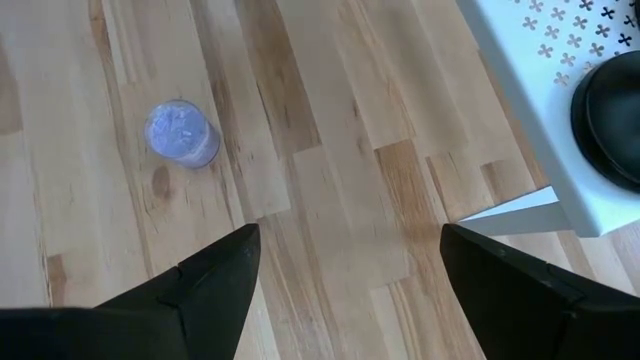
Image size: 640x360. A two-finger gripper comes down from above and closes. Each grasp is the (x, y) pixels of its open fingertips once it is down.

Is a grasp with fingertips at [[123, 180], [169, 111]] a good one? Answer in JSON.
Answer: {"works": false, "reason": "slips"}

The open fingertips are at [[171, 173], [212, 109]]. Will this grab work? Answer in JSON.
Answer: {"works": true}

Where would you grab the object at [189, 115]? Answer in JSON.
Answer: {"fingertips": [[162, 169], [215, 110]]}

